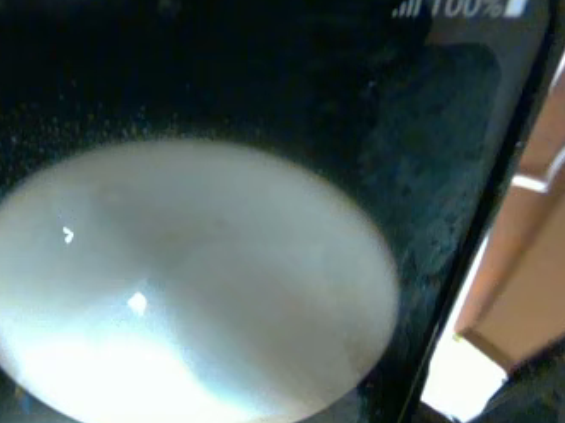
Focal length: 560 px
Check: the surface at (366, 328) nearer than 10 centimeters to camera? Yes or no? yes
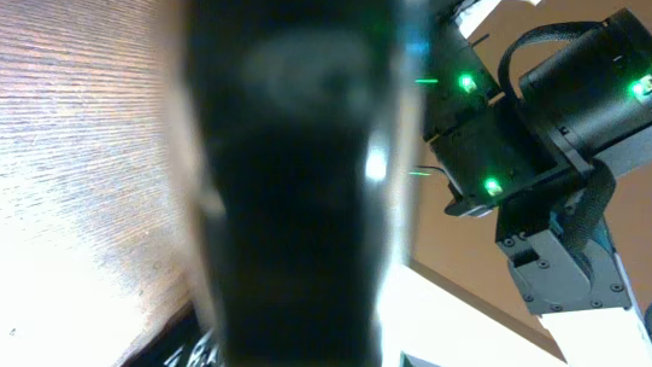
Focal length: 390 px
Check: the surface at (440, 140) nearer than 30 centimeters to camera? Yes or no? yes
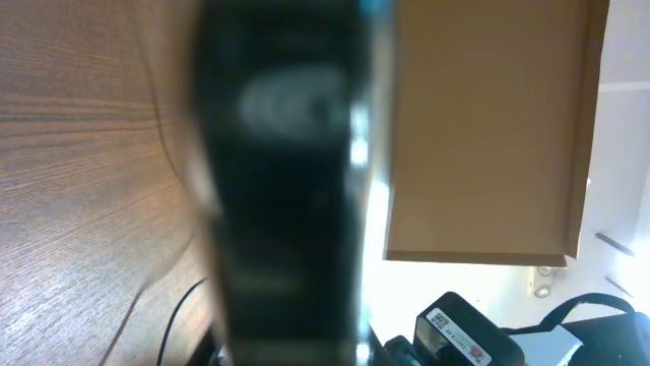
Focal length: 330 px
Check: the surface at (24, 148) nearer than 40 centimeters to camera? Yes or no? yes
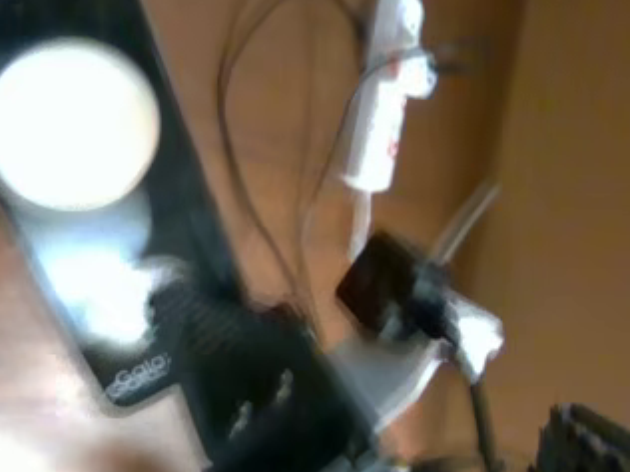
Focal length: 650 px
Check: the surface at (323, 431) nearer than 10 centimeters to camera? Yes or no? no
